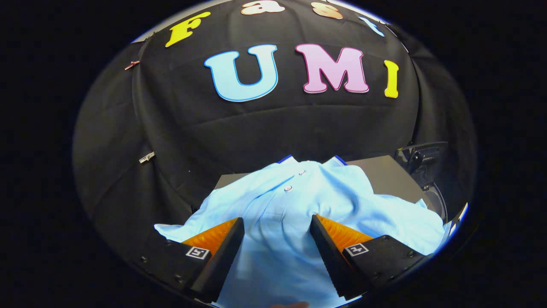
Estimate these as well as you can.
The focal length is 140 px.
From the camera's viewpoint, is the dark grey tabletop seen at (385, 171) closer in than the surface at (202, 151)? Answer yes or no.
Yes.
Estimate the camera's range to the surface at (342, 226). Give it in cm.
Around 10.2 cm.
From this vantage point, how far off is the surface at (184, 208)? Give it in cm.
Around 70.7 cm.
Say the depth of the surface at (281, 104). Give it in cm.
Around 56.3 cm.
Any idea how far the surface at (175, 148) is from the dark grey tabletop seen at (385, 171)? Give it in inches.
Around 34.8 in.
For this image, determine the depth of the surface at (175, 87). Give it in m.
Around 0.434 m.
